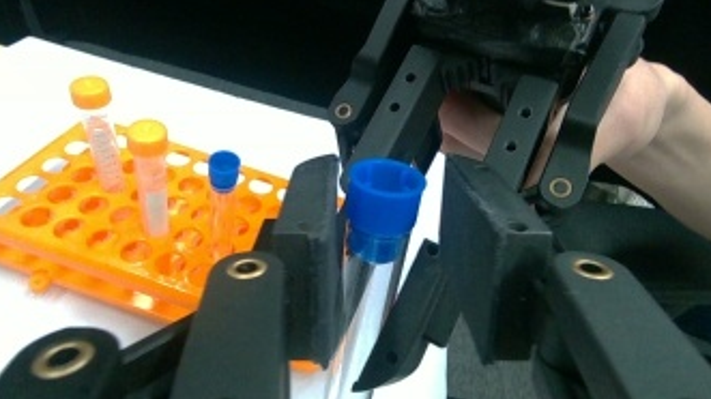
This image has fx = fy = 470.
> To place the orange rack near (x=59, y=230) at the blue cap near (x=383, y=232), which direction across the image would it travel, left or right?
right
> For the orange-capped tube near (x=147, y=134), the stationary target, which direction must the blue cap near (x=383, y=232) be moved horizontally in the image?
left
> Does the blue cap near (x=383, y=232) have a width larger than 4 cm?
no
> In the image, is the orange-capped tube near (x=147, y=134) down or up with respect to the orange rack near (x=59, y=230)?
up
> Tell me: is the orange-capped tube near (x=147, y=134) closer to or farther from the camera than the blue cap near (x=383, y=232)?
farther
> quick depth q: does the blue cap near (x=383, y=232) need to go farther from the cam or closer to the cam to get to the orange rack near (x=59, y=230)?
farther
